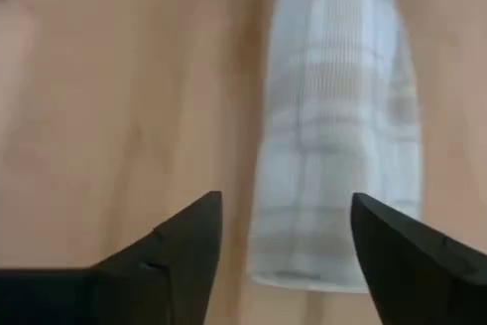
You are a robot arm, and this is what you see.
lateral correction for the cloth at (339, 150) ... right
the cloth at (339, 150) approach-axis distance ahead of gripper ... 4.5 cm
